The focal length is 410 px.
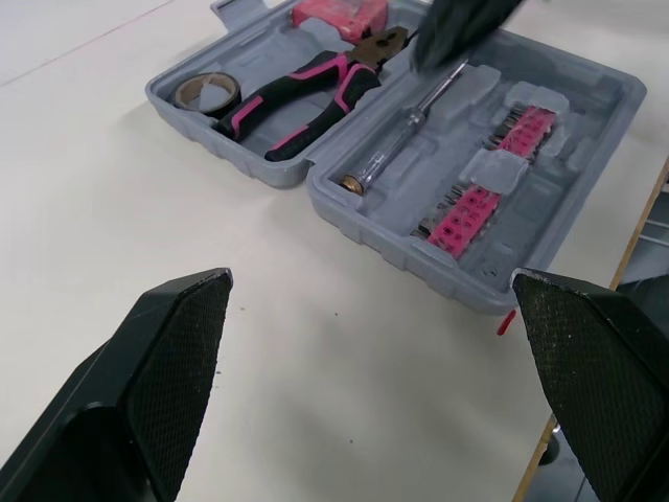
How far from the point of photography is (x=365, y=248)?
21.2 cm

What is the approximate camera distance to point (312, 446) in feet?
0.529

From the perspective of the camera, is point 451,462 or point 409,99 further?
point 409,99

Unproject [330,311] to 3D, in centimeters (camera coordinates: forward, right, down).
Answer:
(19.2, -0.2, 2.7)

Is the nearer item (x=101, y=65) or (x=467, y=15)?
(x=467, y=15)

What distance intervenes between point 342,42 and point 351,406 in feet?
0.807

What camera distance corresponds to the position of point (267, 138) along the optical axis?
244 millimetres

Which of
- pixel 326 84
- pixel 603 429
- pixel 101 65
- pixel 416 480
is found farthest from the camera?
pixel 101 65

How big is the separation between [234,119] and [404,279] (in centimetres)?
13.3

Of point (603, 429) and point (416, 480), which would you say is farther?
point (416, 480)

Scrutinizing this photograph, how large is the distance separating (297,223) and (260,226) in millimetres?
19

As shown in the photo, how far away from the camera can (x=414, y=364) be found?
0.587ft

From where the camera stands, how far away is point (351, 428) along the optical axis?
6.50 inches

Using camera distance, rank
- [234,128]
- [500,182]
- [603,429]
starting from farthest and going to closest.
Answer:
[234,128]
[500,182]
[603,429]

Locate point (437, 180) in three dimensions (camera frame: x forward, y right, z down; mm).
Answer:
(226, 56, -39)

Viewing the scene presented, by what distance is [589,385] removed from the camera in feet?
0.240

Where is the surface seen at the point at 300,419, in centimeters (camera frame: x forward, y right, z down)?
(16.6, -1.4, 6.7)

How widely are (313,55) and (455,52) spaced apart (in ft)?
0.408

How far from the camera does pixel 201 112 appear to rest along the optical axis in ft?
0.823

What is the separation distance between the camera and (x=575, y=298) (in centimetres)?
7.8

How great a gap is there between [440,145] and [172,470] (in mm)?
217

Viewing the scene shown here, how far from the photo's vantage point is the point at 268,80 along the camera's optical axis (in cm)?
27.3

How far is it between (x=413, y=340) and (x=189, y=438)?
0.411ft
